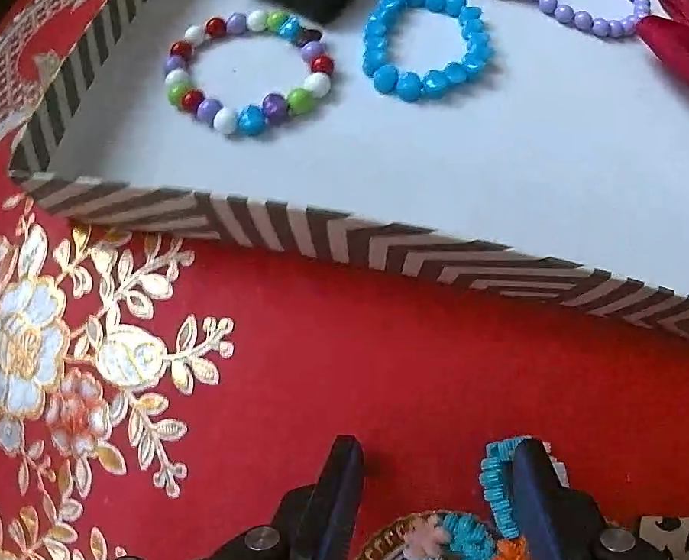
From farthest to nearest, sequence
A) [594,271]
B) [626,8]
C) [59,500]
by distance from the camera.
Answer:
[626,8] > [59,500] > [594,271]

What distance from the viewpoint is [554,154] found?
0.518 feet

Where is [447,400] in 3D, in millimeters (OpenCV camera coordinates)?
(30, 35, 132)

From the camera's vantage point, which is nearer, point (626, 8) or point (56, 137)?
point (56, 137)

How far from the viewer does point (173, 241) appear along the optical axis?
0.153 m

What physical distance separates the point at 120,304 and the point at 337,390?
0.260 feet

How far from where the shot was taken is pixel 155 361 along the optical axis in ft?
0.460

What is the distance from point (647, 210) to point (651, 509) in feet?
0.361

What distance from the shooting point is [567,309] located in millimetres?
139

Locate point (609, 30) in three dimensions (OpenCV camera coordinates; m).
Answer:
(0.116, -0.124, 0.175)

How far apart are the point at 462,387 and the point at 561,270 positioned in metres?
0.047

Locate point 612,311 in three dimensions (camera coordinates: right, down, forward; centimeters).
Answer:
(8.1, 0.8, 12.6)

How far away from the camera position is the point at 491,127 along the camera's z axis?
0.531 feet

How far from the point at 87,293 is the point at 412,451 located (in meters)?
0.122

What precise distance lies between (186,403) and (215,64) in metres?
0.131

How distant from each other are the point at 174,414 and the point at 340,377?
2.10 inches

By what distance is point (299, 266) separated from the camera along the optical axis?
14.8cm

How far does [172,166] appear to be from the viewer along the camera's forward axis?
16.0 cm

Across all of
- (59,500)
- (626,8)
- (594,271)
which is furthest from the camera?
(626,8)

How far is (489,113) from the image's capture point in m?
0.164

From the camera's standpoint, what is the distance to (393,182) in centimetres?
15.5

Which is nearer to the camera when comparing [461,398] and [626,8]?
[461,398]

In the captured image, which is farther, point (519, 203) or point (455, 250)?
point (519, 203)
